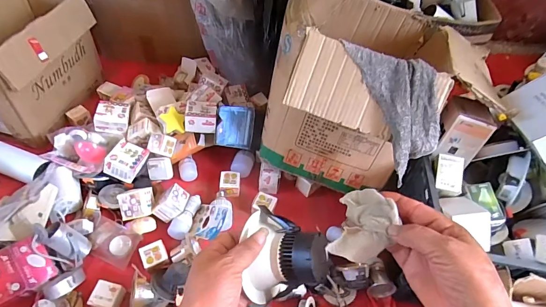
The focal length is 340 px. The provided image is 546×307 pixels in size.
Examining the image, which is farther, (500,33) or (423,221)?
(500,33)

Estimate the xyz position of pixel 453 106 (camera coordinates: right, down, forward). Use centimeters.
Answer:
(40.0, -10.5, 76.1)

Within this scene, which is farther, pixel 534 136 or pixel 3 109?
pixel 3 109

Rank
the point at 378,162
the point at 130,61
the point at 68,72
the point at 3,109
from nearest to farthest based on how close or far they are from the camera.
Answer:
the point at 378,162 → the point at 3,109 → the point at 68,72 → the point at 130,61

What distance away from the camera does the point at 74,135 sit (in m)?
0.956

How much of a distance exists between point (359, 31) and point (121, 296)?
3.273ft

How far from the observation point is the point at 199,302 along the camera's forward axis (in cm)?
28.6

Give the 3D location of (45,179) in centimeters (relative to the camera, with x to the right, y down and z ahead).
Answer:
(-58.2, 6.5, 87.4)

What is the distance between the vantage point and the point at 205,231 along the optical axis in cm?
85.5

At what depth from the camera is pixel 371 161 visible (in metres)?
0.794

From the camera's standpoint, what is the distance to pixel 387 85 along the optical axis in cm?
64.3

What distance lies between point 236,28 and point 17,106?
0.620 metres

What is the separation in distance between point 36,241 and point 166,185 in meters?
0.327

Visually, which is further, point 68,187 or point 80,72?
point 80,72

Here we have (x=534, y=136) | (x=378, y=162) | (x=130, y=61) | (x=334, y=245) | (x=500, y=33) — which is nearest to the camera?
(x=334, y=245)

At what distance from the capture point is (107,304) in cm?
72.7

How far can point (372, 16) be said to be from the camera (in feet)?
3.480

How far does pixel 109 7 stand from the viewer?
3.647 ft

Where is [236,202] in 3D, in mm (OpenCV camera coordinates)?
(-102, 137, 960)

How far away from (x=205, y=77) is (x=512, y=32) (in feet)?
5.242

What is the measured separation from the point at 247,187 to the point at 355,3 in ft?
2.122

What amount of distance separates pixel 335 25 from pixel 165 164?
2.225 feet

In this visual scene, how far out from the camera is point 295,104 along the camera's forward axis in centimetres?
67.1
